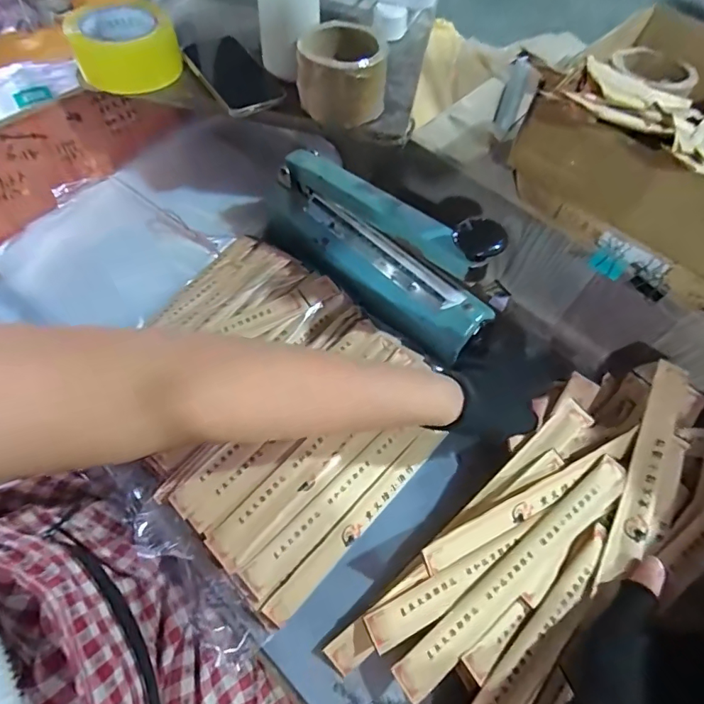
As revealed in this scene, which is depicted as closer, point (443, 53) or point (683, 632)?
point (683, 632)

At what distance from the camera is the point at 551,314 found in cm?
53.8

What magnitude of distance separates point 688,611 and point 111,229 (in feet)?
2.346

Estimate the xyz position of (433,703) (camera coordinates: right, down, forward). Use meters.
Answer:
(0.067, 0.287, 0.367)

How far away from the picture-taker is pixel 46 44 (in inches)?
54.11

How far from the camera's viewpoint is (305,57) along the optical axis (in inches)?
18.28

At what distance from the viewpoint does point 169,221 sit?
1.846 ft

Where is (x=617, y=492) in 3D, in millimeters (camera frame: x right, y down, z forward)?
(232, 122, 391)

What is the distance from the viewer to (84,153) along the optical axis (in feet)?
1.891

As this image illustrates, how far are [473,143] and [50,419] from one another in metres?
0.607

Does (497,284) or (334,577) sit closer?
(334,577)

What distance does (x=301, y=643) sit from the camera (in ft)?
1.265

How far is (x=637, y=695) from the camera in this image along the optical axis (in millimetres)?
294

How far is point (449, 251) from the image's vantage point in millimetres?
399

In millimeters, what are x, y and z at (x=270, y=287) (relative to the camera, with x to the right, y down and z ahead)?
(-90, -72, 502)

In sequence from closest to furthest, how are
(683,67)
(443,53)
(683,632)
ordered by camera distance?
(683,632)
(683,67)
(443,53)

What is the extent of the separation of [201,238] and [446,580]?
1.522 feet

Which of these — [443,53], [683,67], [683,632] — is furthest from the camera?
[443,53]

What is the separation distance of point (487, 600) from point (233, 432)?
0.816ft

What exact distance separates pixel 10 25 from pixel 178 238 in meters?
1.581

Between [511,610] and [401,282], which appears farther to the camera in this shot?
[401,282]

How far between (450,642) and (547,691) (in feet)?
0.260

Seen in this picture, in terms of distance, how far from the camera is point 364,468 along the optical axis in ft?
1.399
